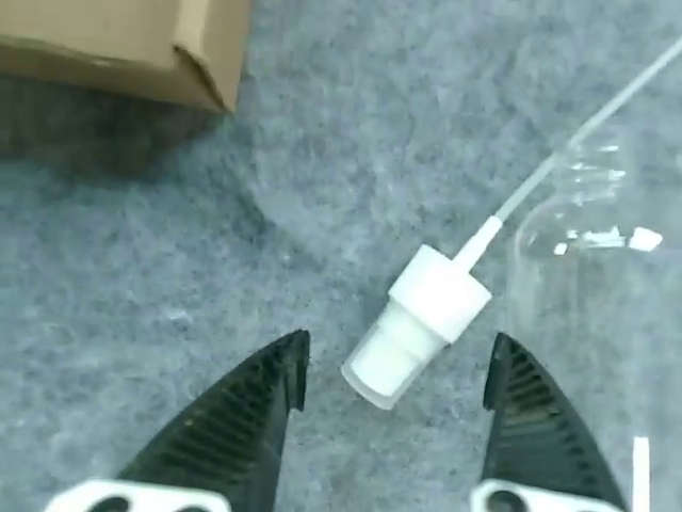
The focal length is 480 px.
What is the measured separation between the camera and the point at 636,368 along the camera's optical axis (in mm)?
136

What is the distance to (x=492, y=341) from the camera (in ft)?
0.442

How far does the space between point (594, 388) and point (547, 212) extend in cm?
5.1

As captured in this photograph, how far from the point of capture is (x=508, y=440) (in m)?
0.087

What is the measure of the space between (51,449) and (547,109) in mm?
165

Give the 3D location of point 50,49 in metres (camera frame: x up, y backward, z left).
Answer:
(0.043, -0.100, 0.063)

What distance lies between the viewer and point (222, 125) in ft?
0.438

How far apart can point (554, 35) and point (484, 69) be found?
0.90 inches

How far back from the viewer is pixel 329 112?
0.134m

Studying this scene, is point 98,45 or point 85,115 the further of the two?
point 85,115

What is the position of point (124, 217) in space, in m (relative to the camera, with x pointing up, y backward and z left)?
(0.011, -0.132, 0.063)

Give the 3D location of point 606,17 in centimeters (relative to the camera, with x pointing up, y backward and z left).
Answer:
(6.9, -13.9, -7.3)

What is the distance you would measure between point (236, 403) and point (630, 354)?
0.109 metres

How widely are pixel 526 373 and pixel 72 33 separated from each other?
0.119 meters

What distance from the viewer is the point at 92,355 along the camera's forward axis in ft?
0.428

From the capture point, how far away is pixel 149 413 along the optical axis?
0.131 m

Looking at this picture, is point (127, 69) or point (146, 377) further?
point (146, 377)

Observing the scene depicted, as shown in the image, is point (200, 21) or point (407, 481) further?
point (407, 481)

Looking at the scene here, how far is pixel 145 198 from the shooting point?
0.435 ft

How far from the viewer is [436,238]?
0.441ft

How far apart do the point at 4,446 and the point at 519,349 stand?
136 mm
